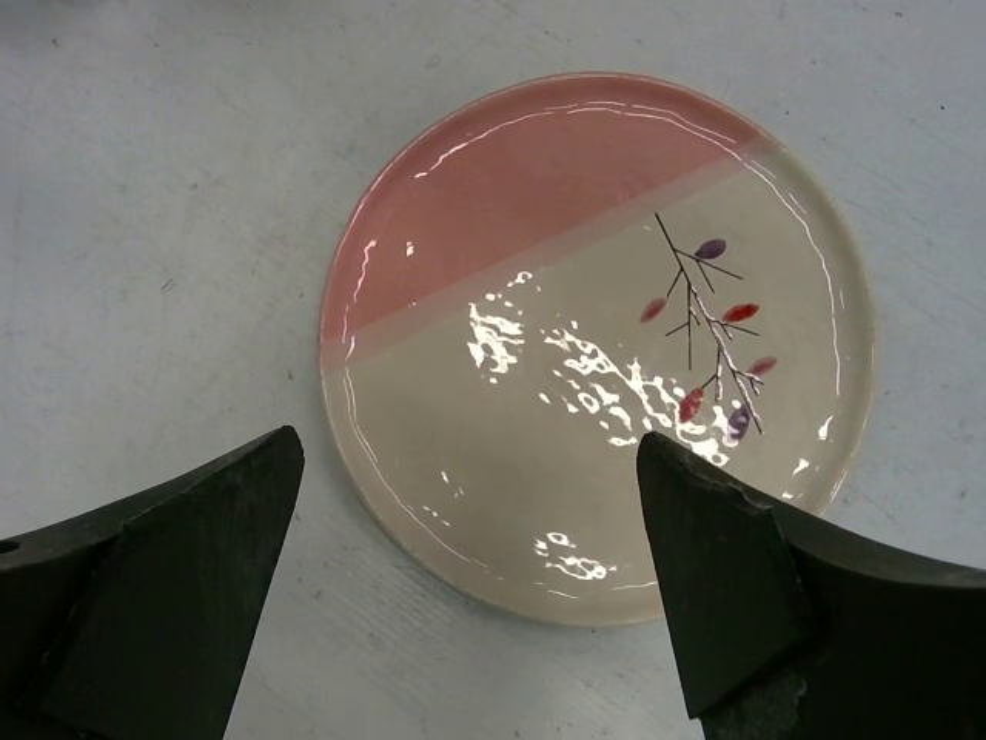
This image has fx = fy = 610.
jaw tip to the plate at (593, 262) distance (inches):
4.6
